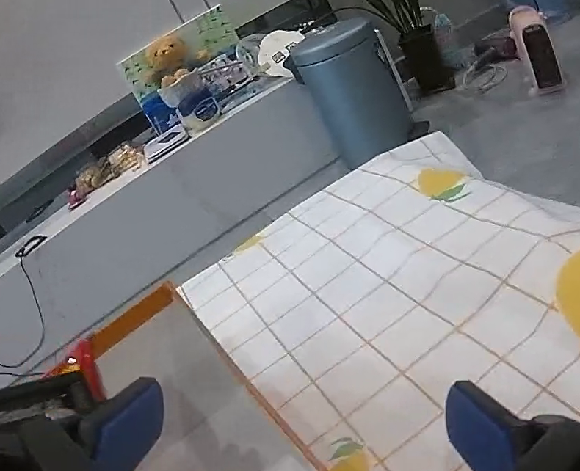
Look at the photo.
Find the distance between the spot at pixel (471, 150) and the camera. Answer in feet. 4.4
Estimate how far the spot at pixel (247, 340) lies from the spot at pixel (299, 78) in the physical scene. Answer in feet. 3.8
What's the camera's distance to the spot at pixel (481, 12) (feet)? 6.4
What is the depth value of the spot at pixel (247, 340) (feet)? 1.5
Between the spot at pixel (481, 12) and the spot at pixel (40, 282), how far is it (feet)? 6.0
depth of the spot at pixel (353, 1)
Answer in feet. 5.8
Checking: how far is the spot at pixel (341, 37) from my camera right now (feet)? 4.4
